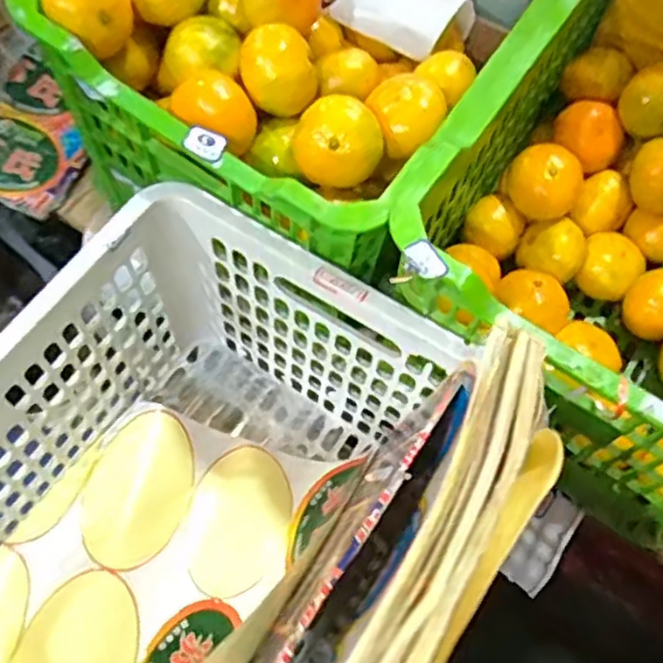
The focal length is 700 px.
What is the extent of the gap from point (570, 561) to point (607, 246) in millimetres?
486

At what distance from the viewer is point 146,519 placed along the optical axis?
24.08 inches

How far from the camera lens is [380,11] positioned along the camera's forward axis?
56.5cm

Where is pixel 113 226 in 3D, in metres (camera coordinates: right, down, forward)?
(-0.158, -0.076, 0.505)

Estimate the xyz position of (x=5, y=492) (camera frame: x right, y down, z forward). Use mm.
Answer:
(-254, 125, 545)

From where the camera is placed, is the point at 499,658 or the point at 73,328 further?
the point at 499,658

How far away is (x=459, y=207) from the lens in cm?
57.4

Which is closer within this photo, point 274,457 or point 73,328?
point 73,328

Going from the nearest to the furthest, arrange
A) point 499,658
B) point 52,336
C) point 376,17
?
point 52,336 → point 376,17 → point 499,658

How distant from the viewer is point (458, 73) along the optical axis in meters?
0.55

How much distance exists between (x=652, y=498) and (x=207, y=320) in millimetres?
423

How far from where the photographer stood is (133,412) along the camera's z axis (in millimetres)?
650

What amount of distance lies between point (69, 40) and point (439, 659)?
1.454ft

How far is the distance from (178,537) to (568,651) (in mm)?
921

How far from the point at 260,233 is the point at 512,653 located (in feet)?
3.38

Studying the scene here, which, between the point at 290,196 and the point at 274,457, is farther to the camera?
the point at 274,457

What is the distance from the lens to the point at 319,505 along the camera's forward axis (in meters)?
0.64

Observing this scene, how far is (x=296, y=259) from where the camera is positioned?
1.661 ft

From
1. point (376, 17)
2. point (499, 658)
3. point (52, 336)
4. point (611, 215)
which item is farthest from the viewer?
point (499, 658)

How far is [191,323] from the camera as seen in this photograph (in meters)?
0.70

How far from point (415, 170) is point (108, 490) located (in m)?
0.39

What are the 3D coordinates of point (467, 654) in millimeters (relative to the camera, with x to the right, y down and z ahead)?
(236, 560, 1209)

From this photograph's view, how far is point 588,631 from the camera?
1.25 meters
